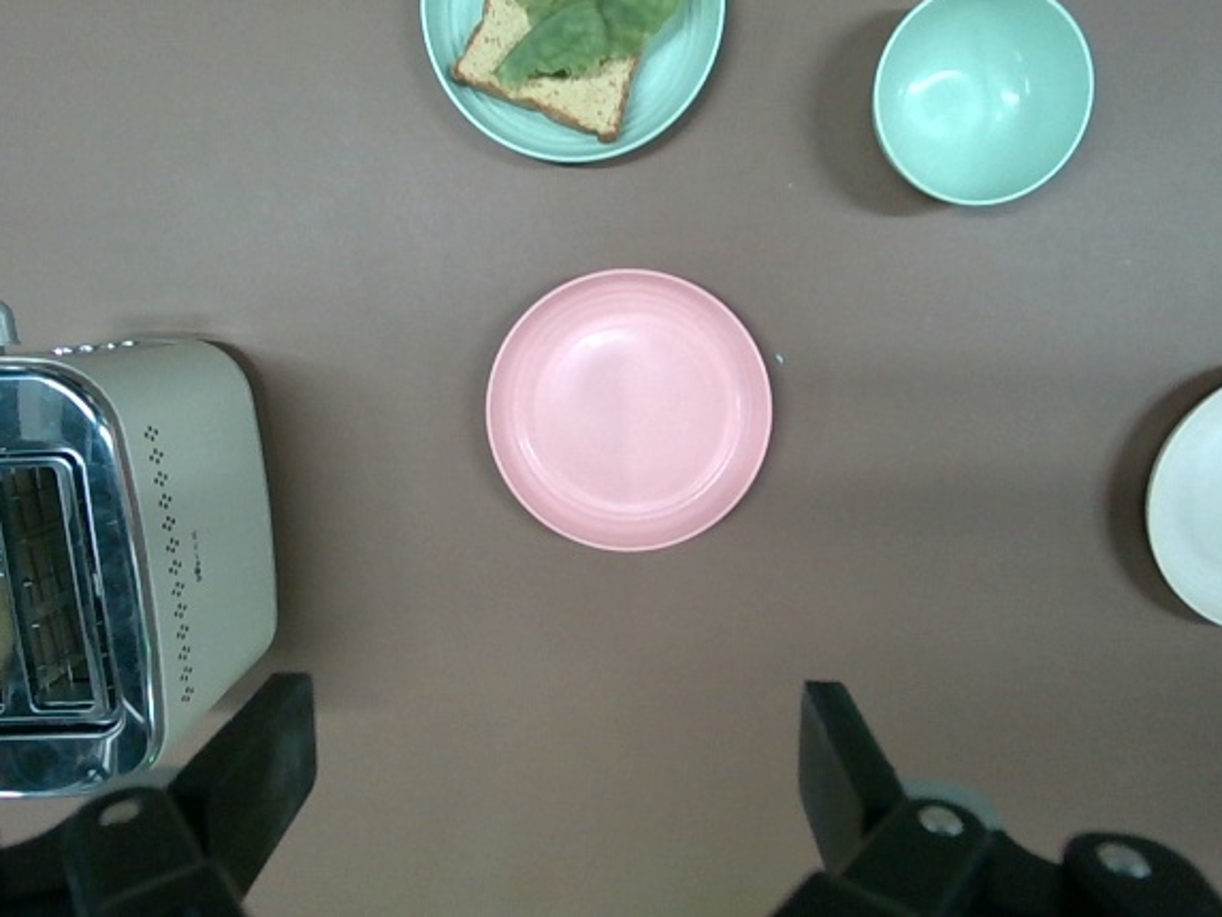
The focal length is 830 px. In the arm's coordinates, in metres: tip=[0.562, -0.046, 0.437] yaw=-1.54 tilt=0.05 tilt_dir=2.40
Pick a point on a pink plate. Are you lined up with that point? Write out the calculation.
Pink plate: pixel (630, 410)
Spot straight below the gripper: (616, 426)
Offset right in the picture: about 0.010 m
Offset up in the picture: about 0.012 m
Picture right, in the arm's axes = (cos(yaw), sin(yaw)) = (cos(-1.54), sin(-1.54)) = (0.031, -1.000)
Picture up, in the arm's axes = (-sin(yaw), cos(yaw)) = (1.000, 0.031)
Move = offset right * picture right + offset up * picture up = 0.010 * (0.031, -1.000) + 0.012 * (1.000, 0.031) = (0.012, -0.010) m
Goal = tip + move = (0.562, -0.046) + (0.012, -0.010) = (0.574, -0.056) m
Distance to move = sqrt(0.012^2 + (-0.010)^2) = 0.016 m
Lined up (within 0.02 m)? 0.016 < 0.02, so yes
